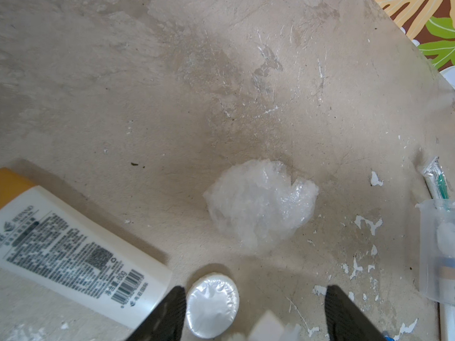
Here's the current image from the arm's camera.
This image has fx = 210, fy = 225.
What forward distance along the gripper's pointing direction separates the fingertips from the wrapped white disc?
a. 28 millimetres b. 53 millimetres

b

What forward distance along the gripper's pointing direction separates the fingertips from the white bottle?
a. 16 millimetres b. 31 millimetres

b

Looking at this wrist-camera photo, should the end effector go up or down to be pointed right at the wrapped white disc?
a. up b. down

b

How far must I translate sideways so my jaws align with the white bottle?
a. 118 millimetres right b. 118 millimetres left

b

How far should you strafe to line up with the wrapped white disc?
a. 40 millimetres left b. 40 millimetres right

a

